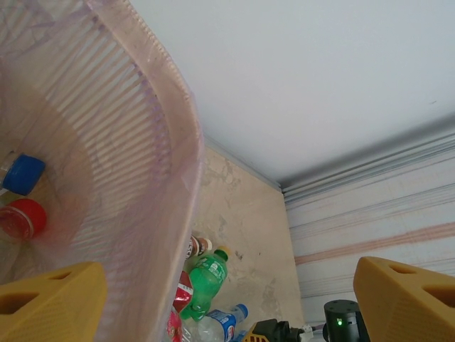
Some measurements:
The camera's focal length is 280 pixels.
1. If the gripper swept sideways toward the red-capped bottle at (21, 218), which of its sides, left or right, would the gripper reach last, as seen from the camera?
Left
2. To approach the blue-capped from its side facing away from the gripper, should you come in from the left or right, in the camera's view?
Left
